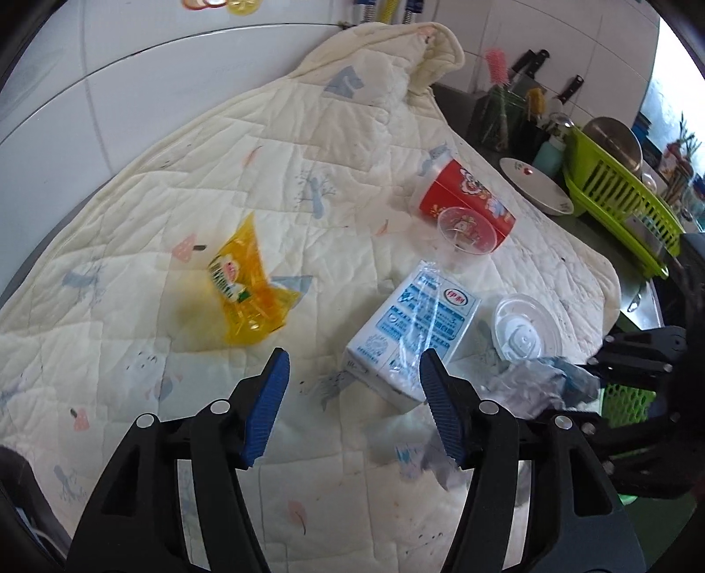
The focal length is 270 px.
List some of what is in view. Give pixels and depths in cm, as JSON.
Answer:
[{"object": "yellow wrapper", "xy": [246, 286], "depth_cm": 19.4}]

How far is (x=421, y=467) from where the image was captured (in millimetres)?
165

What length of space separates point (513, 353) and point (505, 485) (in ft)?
0.72

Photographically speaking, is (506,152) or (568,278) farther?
(506,152)

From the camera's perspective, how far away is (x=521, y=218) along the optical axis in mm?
362

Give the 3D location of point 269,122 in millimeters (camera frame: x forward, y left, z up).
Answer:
(253, 94, 181)

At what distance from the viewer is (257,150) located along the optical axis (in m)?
0.25

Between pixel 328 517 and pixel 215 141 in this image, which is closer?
pixel 328 517

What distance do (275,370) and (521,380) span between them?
13.0cm

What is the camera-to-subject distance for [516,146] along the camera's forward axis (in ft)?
1.88

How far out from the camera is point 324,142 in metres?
0.28

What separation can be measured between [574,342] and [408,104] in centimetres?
41.1

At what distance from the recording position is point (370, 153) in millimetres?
295

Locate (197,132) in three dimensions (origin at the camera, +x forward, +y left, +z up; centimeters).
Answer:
(19.1, 14.5, 14.2)

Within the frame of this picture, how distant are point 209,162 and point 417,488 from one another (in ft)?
1.10

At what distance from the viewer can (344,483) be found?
0.15 metres

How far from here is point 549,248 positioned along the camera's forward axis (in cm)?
33.7

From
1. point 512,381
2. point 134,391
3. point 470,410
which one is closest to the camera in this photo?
point 470,410
